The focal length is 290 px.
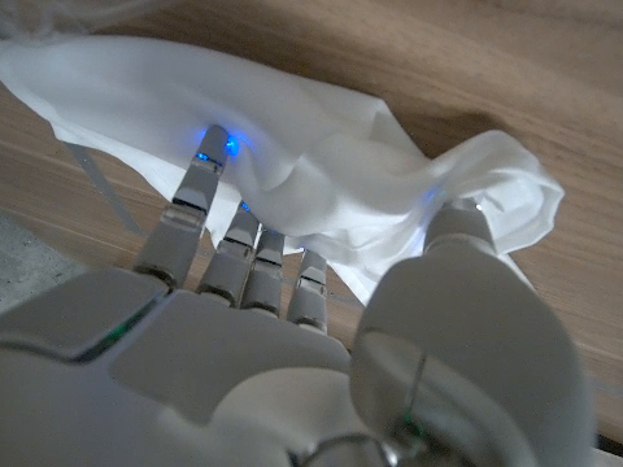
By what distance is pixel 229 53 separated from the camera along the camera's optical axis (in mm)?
113

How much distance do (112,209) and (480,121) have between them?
29.0 centimetres

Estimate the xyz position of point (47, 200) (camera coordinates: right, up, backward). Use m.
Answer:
(-0.256, 0.029, -0.283)

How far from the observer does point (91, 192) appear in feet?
0.812

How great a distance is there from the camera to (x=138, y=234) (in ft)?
0.968

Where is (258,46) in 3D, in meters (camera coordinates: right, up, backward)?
(-0.020, 0.066, -0.111)

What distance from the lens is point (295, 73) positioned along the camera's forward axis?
0.369 ft

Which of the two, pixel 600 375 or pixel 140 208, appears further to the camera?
pixel 600 375

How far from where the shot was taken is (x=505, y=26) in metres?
0.090

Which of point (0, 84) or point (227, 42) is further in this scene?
point (0, 84)

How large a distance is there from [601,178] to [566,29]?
68mm

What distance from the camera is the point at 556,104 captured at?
4.08 inches

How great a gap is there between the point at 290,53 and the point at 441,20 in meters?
0.053

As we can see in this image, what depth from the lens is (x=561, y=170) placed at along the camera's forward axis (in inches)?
4.80

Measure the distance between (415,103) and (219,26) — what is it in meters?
0.081

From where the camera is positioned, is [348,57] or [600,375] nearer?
[348,57]

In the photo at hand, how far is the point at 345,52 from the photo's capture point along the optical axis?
108 mm
